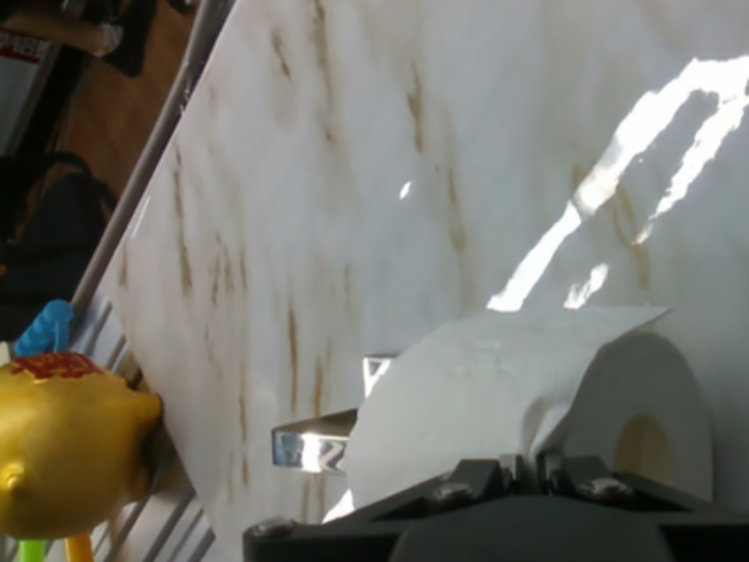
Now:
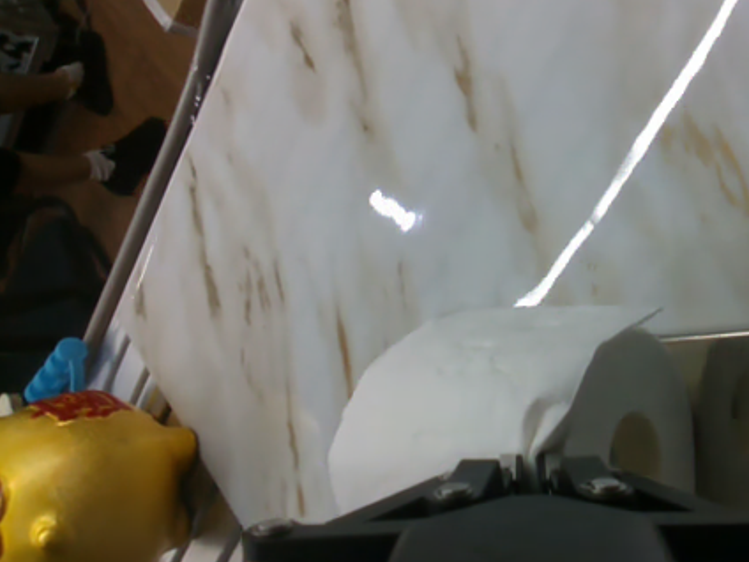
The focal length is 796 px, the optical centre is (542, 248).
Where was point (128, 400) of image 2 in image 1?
[104, 363]
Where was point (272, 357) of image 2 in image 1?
[232, 338]
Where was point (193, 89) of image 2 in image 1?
[183, 81]
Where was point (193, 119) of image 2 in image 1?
[182, 109]
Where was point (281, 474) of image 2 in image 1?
[231, 445]
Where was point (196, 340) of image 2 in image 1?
[169, 314]
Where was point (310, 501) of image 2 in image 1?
[253, 472]
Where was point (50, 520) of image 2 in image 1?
[18, 468]
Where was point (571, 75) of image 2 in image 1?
[504, 112]
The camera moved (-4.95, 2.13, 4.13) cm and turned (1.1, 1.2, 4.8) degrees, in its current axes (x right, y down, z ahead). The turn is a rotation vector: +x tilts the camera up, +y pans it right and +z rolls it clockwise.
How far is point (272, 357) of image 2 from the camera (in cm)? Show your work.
In image 1: (232, 338)
Lens distortion: small
With the camera's turn undone = (232, 338) rotated by (-1.1, -1.2, -4.8) degrees = (221, 381)
Shift in x = 221 - 272 = -51 px
Pixels from centre = 221 - 542 = -321 px
Depth = (focal length * move right - pixels from centre * move ahead) / shift = (796 * (-4.95) - (-321) * 4.13) / (-51) = (-3940.2 - (-1325.73)) / (-51) = -2614.47 / (-51) = 51.3 cm
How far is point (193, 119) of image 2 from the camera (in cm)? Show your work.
In image 1: (182, 109)
Lens distortion: small
With the camera's turn undone = (182, 109) rotated by (-1.1, -1.2, -4.8) degrees = (153, 155)
Shift in x = 153 - 193 = -40 px
Pixels from centre = 153 - 542 = -389 px
Depth = (focal length * move right - pixels from centre * move ahead) / shift = (796 * (-4.95) - (-389) * 4.13) / (-40) = (-3940.2 - (-1606.57)) / (-40) = -2333.63 / (-40) = 58.3 cm
